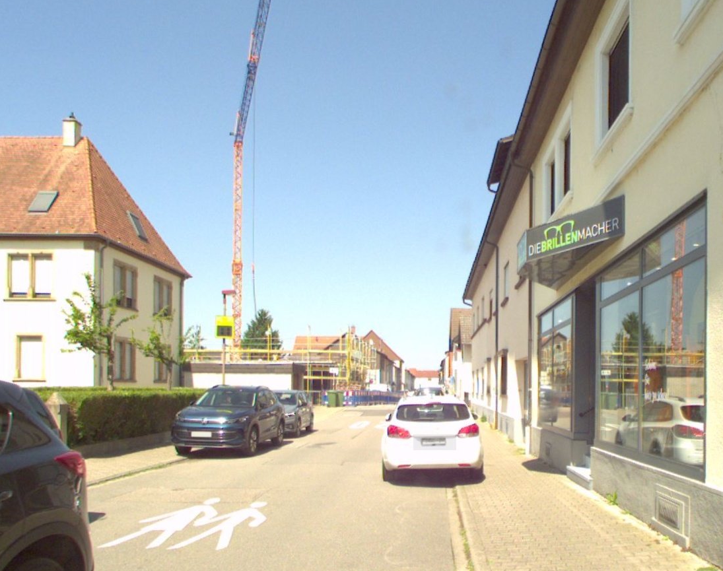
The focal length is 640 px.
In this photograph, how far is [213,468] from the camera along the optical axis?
1283 centimetres

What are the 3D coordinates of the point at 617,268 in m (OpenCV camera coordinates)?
(3.69, -0.22, 9.02)

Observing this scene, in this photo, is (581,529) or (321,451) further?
(321,451)

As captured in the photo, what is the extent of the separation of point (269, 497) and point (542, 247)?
5.42 meters

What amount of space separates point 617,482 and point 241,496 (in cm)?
525

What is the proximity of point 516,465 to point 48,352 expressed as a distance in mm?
22835

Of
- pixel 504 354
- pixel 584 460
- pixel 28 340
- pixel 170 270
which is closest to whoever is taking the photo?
pixel 584 460

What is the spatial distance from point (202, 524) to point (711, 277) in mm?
5933

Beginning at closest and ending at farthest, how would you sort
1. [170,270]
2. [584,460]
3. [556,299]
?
[584,460], [556,299], [170,270]

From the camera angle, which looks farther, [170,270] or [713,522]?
[170,270]

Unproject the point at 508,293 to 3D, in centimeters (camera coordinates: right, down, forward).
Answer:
(478, 28, 2031)

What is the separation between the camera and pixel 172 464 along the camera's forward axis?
13.6 m

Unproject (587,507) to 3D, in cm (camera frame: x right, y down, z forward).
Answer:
(290, 277, 758)

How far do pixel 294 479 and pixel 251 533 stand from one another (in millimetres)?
4248

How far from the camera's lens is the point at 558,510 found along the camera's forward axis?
7.43 meters

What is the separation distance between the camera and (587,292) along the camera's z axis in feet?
35.5

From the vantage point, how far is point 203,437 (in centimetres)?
1454

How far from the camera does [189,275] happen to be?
38899mm

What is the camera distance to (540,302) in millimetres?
14296

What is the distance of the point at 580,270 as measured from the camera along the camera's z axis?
10.3 m

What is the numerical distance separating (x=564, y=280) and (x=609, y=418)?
3254 mm

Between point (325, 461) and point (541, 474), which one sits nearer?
point (541, 474)

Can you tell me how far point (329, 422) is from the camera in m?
29.0
